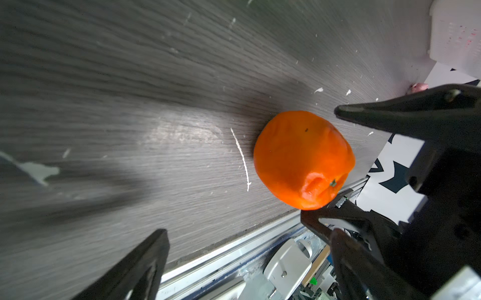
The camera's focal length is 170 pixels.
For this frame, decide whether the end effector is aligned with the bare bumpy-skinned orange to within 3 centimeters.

No.

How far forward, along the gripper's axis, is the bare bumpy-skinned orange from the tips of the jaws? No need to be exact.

3 centimeters.

